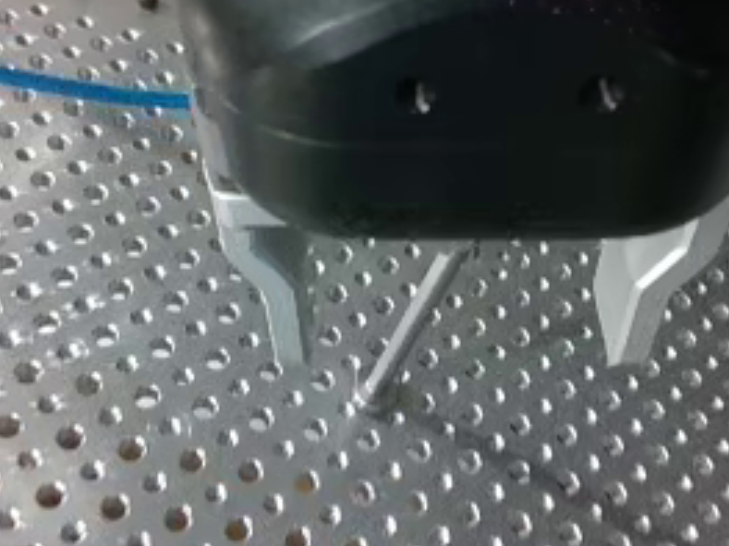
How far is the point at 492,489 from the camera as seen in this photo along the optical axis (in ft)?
1.012

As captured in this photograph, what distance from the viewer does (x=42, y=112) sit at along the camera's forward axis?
35.3cm

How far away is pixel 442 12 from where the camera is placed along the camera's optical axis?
0.232 ft

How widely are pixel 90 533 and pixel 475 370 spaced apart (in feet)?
0.508

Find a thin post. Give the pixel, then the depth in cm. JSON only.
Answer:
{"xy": [408, 325], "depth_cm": 27.3}

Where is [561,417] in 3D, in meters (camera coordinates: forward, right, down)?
(0.332, 0.078, 0.057)

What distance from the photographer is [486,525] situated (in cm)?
29.8

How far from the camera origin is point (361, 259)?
35.0cm

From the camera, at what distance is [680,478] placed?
331mm

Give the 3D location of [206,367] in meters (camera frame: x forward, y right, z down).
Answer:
(0.306, -0.057, 0.034)

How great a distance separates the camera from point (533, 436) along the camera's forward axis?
12.74 inches

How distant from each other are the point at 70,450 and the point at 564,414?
0.604ft

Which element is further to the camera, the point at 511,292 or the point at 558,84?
the point at 511,292

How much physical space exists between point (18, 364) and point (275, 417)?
8.9 cm

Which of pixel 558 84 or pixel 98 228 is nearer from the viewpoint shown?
pixel 558 84

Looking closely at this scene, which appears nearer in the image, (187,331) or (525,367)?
(187,331)

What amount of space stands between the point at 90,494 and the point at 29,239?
0.101 meters

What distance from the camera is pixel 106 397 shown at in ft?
0.957
